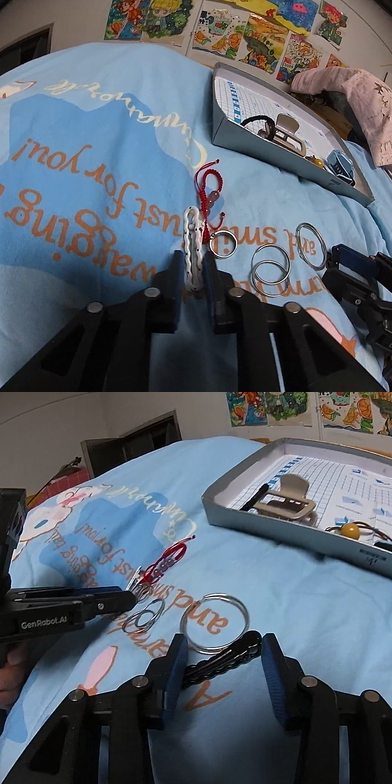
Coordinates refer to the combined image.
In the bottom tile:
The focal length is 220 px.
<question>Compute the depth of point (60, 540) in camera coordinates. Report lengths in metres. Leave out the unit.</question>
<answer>0.245</answer>
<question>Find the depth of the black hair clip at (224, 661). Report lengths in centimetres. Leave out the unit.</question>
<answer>10.7</answer>
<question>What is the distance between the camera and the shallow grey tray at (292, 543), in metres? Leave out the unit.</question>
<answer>0.179</answer>
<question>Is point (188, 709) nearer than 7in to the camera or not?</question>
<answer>yep</answer>
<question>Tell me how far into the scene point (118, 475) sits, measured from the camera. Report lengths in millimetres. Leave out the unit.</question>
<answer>402</answer>
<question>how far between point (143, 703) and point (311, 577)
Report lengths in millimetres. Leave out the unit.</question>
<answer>144</answer>
